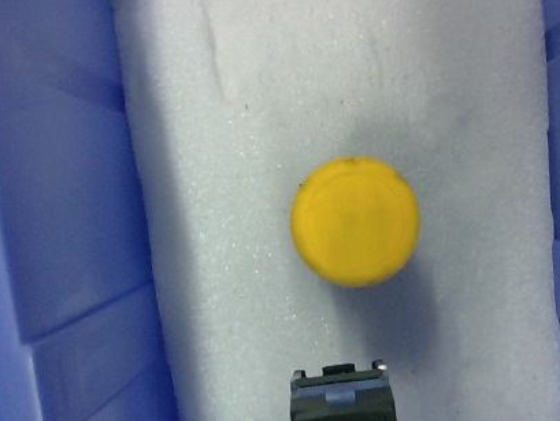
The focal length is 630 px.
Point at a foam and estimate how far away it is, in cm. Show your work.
Location: (280, 55)
Endpoints: (151, 239), (551, 215)
Apparent span = √((551 − 151)² + (239 − 215)²) = 401 px
True span ≈ 16.7 cm
Depth = focal length × true span / apparent span = 630 × 16.7 / 401 = 26.2 cm
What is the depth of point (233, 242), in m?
0.27
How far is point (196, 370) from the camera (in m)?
0.28
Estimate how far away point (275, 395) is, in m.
0.28
